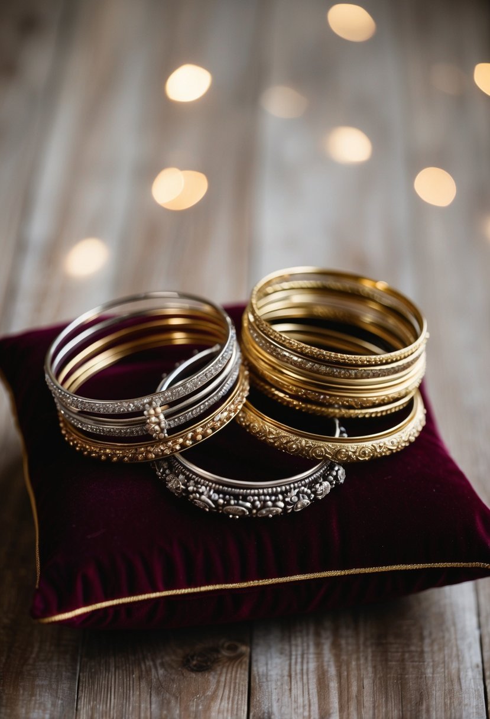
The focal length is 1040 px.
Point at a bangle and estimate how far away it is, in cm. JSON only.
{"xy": [156, 407], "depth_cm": 35.8}
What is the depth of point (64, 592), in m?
0.333
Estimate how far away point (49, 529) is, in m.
0.348
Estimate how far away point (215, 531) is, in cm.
34.8
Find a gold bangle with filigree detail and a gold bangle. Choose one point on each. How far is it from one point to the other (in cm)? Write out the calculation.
Gold bangle with filigree detail: at (164, 444), depth: about 35.9 cm
Gold bangle: at (331, 443), depth: about 36.6 cm
Offset across the image: about 5.8 cm
Depth offset = 36.6 - 35.9 = 0.7 cm
Distance = sqrt(offset across the image^2 + depth offset^2) = sqrt(5.8^2 + 0.7^2) = 5.8 cm
